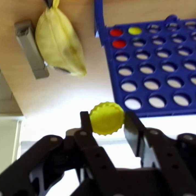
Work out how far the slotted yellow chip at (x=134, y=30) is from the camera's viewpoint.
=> 38.9 cm
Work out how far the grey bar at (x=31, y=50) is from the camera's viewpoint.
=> 42.6 cm
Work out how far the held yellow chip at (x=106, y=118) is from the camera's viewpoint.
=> 18.1 cm
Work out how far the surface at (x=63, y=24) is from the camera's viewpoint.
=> 40.8 cm
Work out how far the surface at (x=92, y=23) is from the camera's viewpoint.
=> 44.2 cm
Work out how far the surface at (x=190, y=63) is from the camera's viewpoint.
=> 34.9 cm
